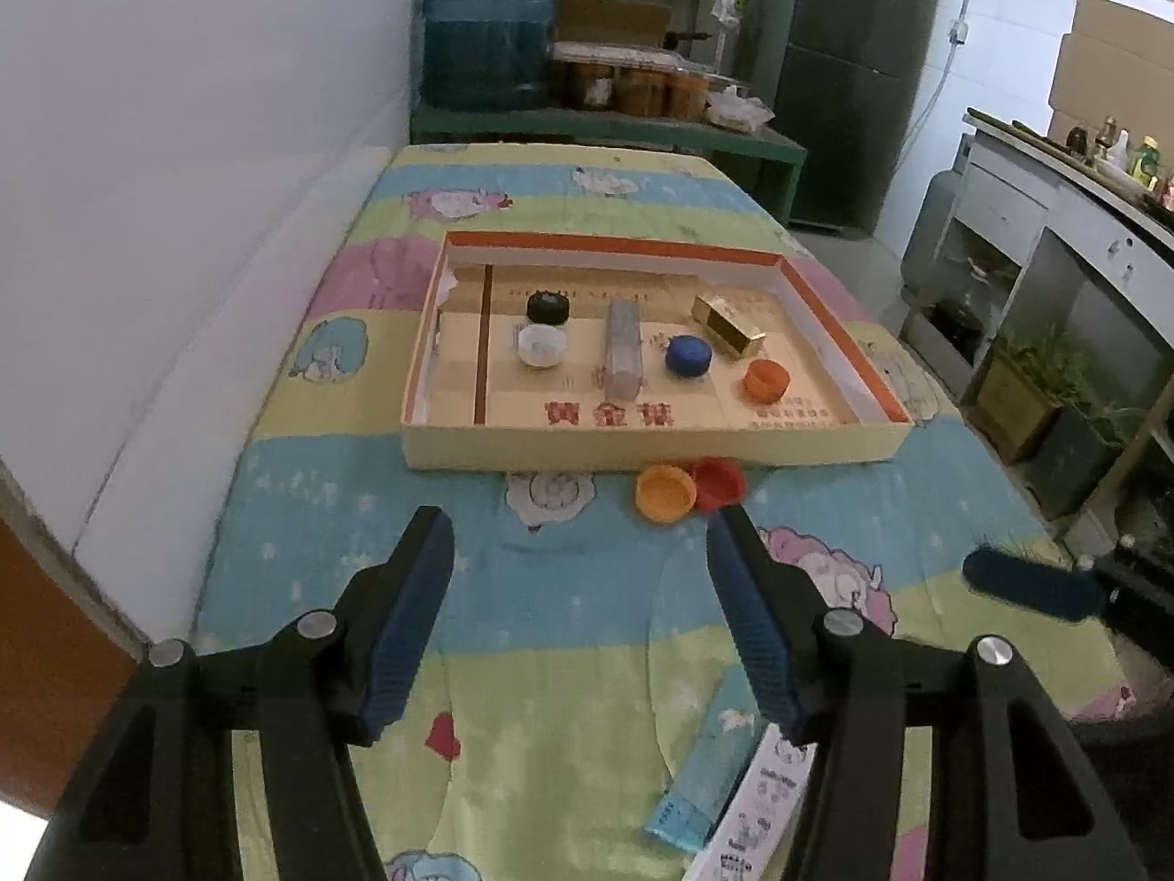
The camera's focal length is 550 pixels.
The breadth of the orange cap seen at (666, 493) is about 3.1 centimetres.
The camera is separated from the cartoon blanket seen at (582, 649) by 20.5 centimetres.
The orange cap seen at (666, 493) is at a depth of 27.1 centimetres.
